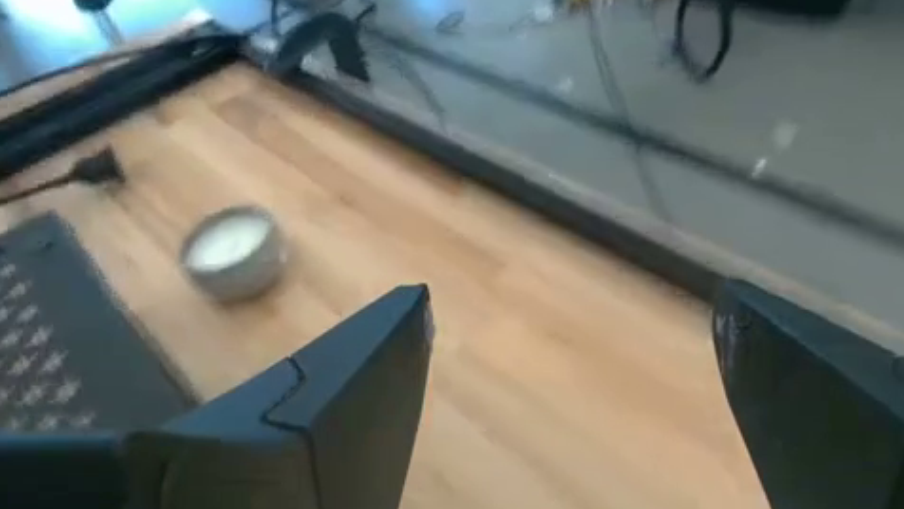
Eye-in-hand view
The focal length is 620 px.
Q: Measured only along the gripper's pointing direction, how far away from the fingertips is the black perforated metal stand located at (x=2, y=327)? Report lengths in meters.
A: 0.092 m ahead.
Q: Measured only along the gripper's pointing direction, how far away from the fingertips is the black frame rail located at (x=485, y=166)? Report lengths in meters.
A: 0.342 m ahead.
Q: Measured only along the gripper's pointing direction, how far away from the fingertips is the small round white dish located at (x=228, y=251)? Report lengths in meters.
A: 0.261 m ahead.
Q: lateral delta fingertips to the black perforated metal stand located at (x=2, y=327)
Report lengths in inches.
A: 7.7 in left to line up with the black perforated metal stand located at (x=2, y=327).
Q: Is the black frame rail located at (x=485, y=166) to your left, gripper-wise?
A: Yes.
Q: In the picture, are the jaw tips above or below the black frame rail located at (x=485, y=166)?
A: The jaw tips appear below the black frame rail located at (x=485, y=166) in the picture.
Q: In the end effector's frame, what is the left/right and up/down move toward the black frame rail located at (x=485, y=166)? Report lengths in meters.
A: The alignment correction needed for the black frame rail located at (x=485, y=166) in the end effector's frame is 0.037 m left and 0.082 m down.
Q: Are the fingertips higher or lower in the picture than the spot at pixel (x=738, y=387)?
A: The fingertips are higher in the picture.
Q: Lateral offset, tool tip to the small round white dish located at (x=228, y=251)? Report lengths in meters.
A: Close to 0.198 m left.
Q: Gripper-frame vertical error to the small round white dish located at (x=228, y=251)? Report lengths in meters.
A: The TCP, moving up or down in gripper coordinates to center on the small round white dish located at (x=228, y=251), needs to go 0.113 m down.
